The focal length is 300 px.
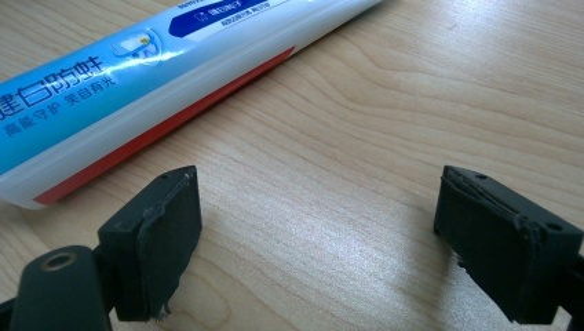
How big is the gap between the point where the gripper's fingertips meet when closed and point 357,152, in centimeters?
2.1

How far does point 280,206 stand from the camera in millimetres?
108

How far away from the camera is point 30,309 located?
4.6cm

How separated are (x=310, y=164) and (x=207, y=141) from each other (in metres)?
0.04

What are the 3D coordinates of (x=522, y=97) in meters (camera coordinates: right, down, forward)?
(0.101, -0.030, 0.130)

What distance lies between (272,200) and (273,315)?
0.04 metres

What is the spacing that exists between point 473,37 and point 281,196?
126 mm

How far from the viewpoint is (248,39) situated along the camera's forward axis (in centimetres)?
11.4

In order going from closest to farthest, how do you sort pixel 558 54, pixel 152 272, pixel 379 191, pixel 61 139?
pixel 152 272 → pixel 61 139 → pixel 379 191 → pixel 558 54

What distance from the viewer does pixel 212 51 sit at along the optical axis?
0.11m

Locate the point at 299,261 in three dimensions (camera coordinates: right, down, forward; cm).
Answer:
(0.3, 3.2, 9.9)

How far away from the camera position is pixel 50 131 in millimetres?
86

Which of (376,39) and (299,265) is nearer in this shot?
(299,265)

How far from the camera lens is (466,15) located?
156mm

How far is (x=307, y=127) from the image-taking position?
4.87 inches

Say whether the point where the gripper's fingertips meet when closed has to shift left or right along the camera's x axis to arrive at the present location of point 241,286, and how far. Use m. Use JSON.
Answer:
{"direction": "left", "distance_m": 0.025}

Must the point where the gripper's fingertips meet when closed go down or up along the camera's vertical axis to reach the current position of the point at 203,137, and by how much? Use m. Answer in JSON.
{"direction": "up", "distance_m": 0.018}

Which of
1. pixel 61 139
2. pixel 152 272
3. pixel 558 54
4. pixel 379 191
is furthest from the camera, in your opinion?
pixel 558 54

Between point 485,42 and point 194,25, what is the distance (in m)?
0.14

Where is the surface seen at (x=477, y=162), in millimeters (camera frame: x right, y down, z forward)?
(72, -1, 115)

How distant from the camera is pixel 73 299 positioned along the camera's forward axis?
0.159 feet

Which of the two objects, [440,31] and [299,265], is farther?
[440,31]

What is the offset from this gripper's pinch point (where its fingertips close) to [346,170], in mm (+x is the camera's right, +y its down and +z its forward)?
(12, -5, 2)

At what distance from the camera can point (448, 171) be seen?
3.21 inches

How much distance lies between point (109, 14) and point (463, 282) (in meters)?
0.20

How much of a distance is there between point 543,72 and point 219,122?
0.15m
